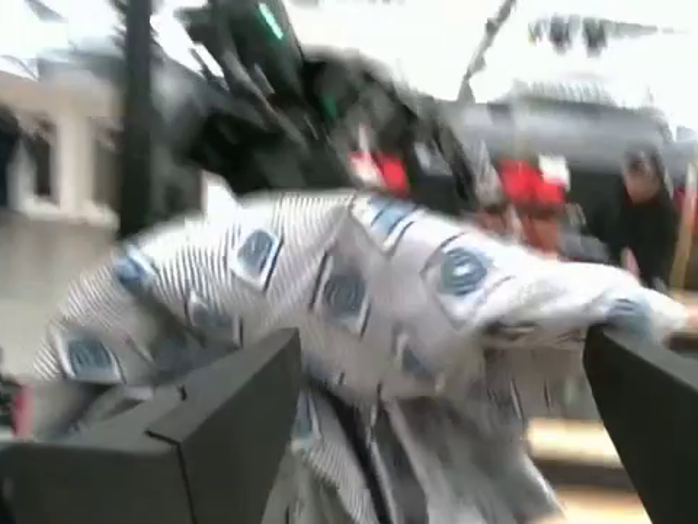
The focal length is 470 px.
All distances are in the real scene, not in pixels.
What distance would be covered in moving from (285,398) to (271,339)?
0.012 m

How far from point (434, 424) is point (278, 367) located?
76mm

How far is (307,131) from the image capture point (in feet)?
0.915

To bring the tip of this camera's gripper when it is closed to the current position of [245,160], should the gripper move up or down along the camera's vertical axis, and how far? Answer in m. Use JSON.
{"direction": "up", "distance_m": 0.080}

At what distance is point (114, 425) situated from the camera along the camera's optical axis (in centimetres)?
6.5

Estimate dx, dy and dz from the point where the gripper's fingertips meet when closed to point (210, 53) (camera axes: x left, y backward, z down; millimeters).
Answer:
(107, -193, -149)

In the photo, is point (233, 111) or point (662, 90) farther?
point (662, 90)

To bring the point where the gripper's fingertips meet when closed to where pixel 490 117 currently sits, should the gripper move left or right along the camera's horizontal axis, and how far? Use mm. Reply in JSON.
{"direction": "right", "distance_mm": 1108}

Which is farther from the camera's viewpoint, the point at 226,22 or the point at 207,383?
the point at 226,22

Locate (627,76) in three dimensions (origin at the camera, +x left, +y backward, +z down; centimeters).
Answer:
(-215.6, -342.2, -144.0)

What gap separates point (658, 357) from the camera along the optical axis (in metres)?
0.079

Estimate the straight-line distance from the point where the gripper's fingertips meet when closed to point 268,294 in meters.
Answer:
0.059

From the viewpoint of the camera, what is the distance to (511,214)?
221.8 centimetres

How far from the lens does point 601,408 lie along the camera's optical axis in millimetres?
93

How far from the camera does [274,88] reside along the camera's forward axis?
303 mm

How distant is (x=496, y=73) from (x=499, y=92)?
0.148 meters

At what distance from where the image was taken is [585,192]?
132.60 inches

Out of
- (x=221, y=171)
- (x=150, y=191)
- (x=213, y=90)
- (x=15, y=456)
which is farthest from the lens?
(x=150, y=191)

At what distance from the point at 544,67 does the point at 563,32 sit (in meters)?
0.285

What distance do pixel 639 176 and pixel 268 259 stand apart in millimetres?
3557

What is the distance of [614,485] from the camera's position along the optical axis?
1.912 feet

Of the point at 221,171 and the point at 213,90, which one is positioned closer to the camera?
the point at 213,90

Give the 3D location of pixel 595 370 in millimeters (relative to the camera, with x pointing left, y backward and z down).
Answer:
(-53, -96, 23)

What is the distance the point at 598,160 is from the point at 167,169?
12.206ft

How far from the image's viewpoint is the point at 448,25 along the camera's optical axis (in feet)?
11.399

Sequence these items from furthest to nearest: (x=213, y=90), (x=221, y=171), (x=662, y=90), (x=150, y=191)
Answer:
(x=662, y=90) → (x=150, y=191) → (x=221, y=171) → (x=213, y=90)

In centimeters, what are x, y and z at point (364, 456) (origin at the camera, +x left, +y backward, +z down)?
(-0.5, -14.9, 6.2)
